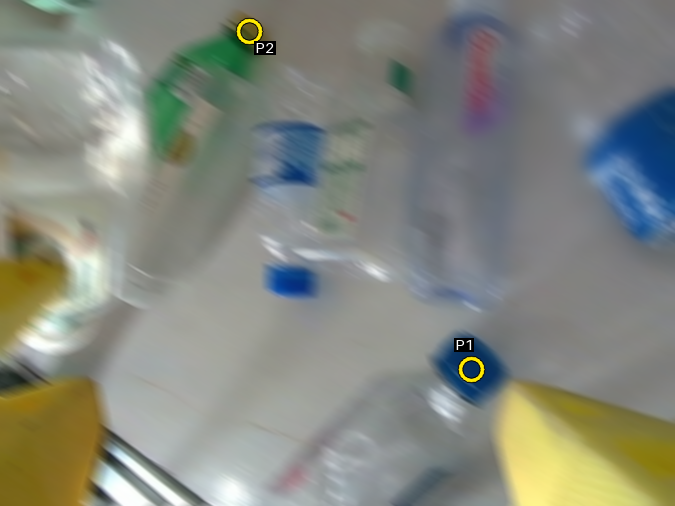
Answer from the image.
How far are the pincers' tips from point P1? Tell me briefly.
About 185 mm straight-line.
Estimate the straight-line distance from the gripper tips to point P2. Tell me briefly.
Around 404 mm to point P2.
